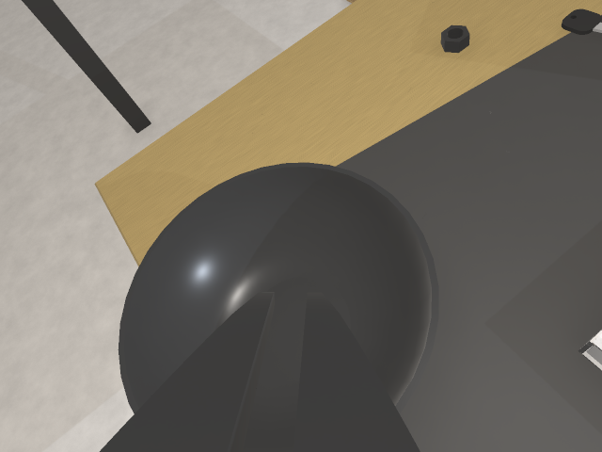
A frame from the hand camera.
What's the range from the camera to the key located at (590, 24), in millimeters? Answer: approximately 294 millimeters
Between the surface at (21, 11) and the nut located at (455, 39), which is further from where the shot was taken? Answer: the surface at (21, 11)
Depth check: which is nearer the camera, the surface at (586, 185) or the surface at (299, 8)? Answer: the surface at (586, 185)
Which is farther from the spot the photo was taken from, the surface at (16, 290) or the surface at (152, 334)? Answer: the surface at (16, 290)
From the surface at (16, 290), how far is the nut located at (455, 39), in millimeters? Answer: approximately 1266 millimeters
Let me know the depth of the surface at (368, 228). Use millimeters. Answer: approximately 230 millimeters
